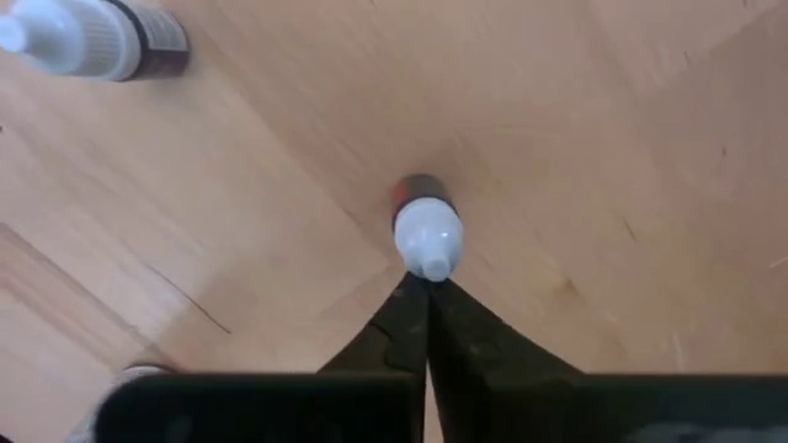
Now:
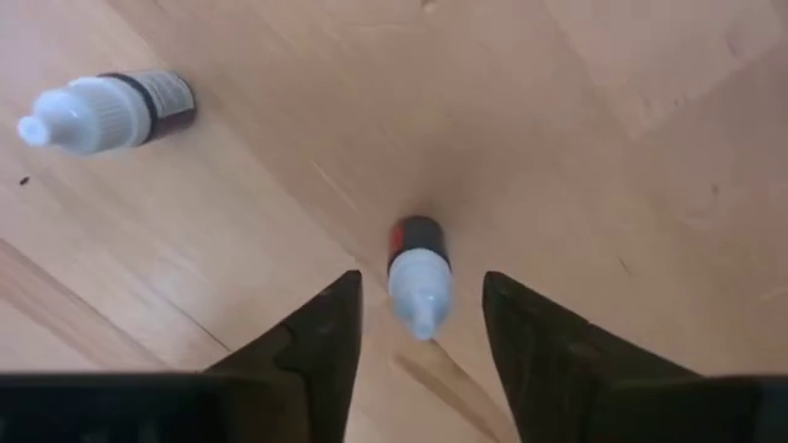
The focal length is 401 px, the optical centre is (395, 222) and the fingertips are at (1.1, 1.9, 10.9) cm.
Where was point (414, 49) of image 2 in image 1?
out of view
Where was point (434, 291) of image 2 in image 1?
[445, 231]
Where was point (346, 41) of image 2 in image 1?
out of view
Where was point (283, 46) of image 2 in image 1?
out of view
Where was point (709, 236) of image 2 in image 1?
[716, 201]
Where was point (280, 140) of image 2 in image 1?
[280, 91]
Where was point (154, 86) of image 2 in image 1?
[147, 17]
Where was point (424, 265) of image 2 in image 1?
[431, 211]
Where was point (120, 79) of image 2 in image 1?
[112, 3]
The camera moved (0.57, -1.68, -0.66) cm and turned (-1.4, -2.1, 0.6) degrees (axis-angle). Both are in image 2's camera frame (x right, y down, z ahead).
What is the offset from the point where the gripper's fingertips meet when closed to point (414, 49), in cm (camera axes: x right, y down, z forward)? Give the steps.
Same point in image 1: out of view, so can't triangulate
Depth ≈ 11.7 cm
Right of the camera = (x - centre x) × depth / focal length = (414 - 395) × 11.7 / 401 = 0.6 cm
Down from the camera = (y - centre y) × depth / focal length = (49 - 222) × 11.7 / 401 = -5.0 cm
Offset = (right, down, depth) - fingertips = (0.6, -5.0, 11.7) - (1.1, 1.9, 10.9) = (-0.5, -6.9, 0.8) cm
Between the fingers? no
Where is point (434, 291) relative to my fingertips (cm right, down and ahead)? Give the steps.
Same point in image 1: (445, 231)
Lens distortion: small
With the camera's turn undone = (445, 231) rotated by (1.4, 2.1, -0.6) degrees = (460, 221)
Shift in y = 221 - 291 = -70 px
Pixels from centre = 221 - 222 = -1 px
Depth = (focal length × move down - pixels from centre × move ahead) / shift = (401 × (-1.68) - (-1) × (-0.66)) / (-70) = (-673.68 - 0.66) / (-70) = -674.34 / (-70) = 9.6 cm
Right of the camera = (x - centre x) × depth / focal length = (434 - 395) × 9.6 / 401 = 0.9 cm
Down from the camera = (y - centre y) × depth / focal length = (291 - 222) × 9.6 / 401 = 1.7 cm
Offset = (right, down, depth) - fingertips = (0.9, 1.7, 9.6) - (1.1, 1.9, 10.9) = (-0.2, -0.2, -1.3) cm
Between the fingers? yes
